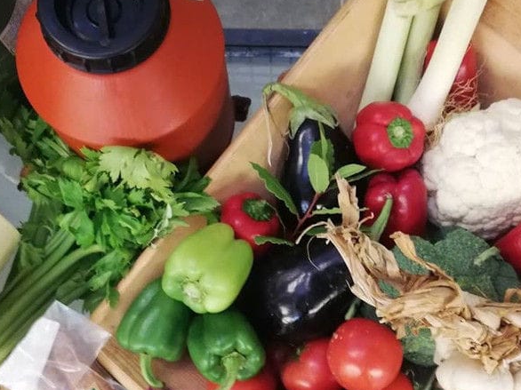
- the green bell pepper at [155, 329] camera distance: 45 in
- the eggplant at [297, 291] observed depth: 44 in
- straight-line distance the spot at [263, 138] to the green bell pepper at [155, 329]: 9 in
- the orange plastic jug at [126, 56] camera range: 40 in
- d(the orange plastic jug at [126, 56], the eggplant at [297, 291]): 12 in
- measured depth of the spot at [324, 323]: 45 in
- the spot at [340, 356] camera range: 43 in
